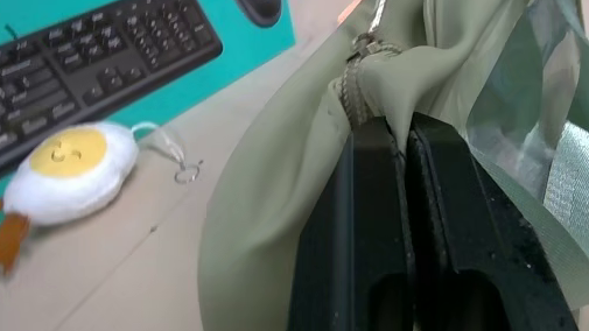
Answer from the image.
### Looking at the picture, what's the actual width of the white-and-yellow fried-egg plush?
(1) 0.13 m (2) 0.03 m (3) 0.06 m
(3) 0.06 m

